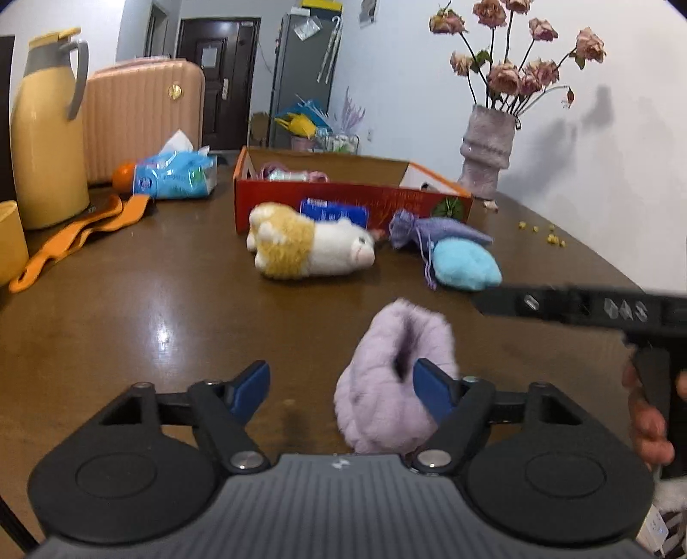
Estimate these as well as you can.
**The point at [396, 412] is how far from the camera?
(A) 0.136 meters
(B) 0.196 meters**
(A) 0.136 meters

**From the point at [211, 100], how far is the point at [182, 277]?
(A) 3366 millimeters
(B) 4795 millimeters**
(B) 4795 millimeters

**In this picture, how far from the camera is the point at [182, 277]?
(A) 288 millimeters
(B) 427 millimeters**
(A) 288 millimeters

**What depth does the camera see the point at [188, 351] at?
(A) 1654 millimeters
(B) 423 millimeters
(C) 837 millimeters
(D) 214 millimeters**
(D) 214 millimeters

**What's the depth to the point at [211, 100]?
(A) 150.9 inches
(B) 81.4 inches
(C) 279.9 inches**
(A) 150.9 inches

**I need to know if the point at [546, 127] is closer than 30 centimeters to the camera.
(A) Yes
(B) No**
(B) No

